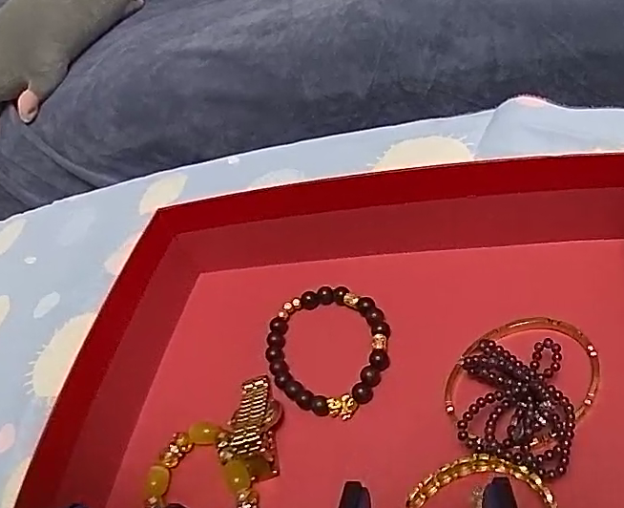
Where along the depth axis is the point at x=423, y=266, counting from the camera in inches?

About 10.7 in

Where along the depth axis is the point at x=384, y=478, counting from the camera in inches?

About 8.0 in

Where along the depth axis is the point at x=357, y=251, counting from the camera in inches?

About 11.3 in

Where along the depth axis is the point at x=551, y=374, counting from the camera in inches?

About 7.8 in

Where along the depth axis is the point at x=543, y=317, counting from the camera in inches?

About 8.7 in

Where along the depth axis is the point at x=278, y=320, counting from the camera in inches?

About 10.8 in

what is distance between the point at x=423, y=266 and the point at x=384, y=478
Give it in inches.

About 4.1 in

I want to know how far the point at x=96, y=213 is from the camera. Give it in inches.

About 18.0 in

